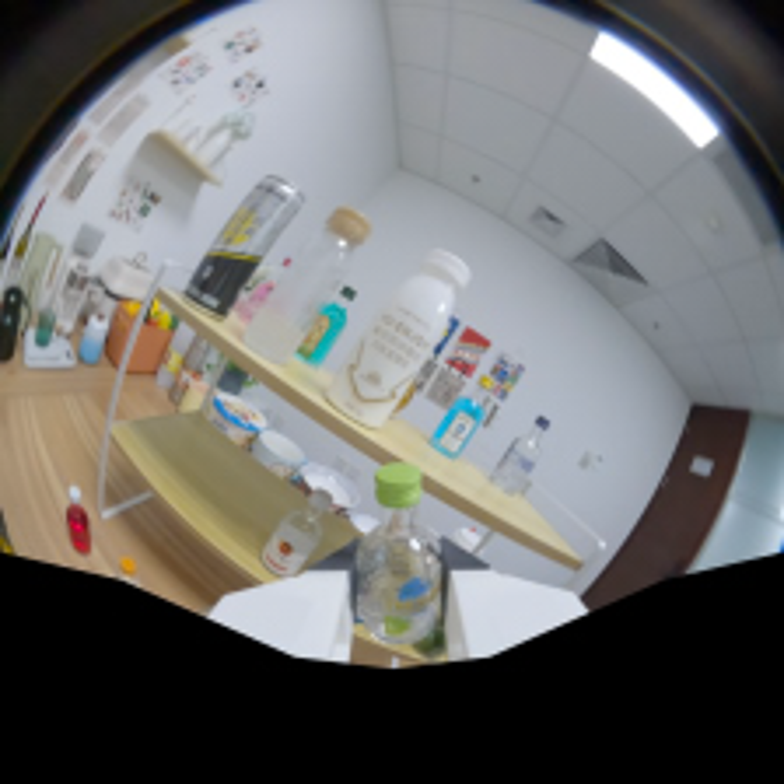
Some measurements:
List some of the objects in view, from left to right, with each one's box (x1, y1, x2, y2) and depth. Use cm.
black and clear bottle: [186, 175, 304, 318], 21.8 cm
clear bottle with wooden lid: [245, 206, 371, 364], 22.3 cm
white bowl: [252, 430, 304, 480], 61.1 cm
small clear glass bottle: [262, 490, 332, 578], 23.0 cm
teal liquid bottle: [298, 287, 357, 368], 33.8 cm
white bowl: [301, 462, 360, 511], 67.5 cm
white bottle: [326, 248, 469, 427], 21.3 cm
teal liquid bottle: [430, 392, 483, 458], 31.8 cm
small clear glass bottle: [490, 416, 550, 494], 31.8 cm

